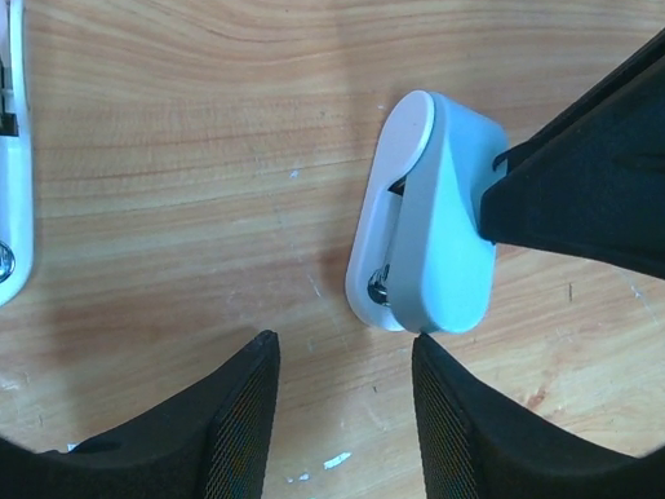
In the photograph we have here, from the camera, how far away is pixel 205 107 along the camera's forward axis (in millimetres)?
148

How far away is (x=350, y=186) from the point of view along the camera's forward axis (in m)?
0.17

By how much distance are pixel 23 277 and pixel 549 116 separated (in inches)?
6.77

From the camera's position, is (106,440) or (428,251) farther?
(428,251)

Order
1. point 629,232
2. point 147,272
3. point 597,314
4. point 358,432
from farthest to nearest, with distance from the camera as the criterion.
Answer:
1. point 597,314
2. point 358,432
3. point 147,272
4. point 629,232

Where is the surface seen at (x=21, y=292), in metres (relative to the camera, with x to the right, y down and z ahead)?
(-0.071, 0.010, 0.128)

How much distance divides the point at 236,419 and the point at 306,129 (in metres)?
0.09

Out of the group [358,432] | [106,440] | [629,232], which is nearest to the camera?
[106,440]

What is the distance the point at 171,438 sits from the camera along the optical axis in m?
0.08

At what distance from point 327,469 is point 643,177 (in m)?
0.11

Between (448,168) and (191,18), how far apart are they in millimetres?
77

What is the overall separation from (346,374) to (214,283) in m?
0.05

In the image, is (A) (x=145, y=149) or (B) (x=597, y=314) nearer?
(A) (x=145, y=149)

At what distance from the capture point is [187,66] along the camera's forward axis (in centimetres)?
14.6

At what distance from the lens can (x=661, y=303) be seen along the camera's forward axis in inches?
8.78

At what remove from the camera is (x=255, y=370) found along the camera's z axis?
0.372ft

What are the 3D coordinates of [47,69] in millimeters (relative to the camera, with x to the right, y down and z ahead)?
(-66, -42, 132)

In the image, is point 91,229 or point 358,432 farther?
point 358,432

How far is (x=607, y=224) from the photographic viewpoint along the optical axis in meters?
0.12

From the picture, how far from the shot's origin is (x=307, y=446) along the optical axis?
0.16 meters

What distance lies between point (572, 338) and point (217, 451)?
0.16 metres

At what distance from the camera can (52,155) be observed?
0.433 ft

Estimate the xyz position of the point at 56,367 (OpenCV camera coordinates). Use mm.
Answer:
(-65, 28, 131)
